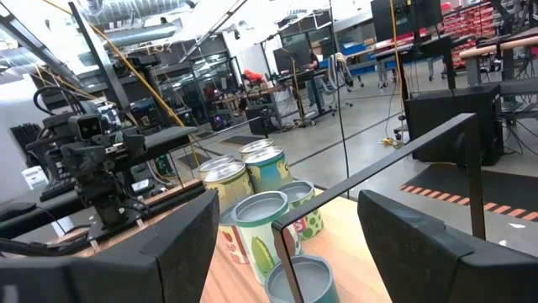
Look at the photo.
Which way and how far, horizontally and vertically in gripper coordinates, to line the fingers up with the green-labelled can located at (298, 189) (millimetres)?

To line the gripper up with the green-labelled can located at (298, 189) in its own frame, it should move 32 mm right and 125 mm down.

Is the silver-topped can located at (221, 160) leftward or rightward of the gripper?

Left, that's it.

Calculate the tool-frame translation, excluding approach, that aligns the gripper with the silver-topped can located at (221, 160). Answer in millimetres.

The in-plane displacement from the gripper axis to the silver-topped can located at (221, 160) amounts to 90 mm left and 125 mm down.

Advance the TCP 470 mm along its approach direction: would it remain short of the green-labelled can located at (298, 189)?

Nope.

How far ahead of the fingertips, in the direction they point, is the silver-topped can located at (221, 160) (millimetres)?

Something like 348 mm.

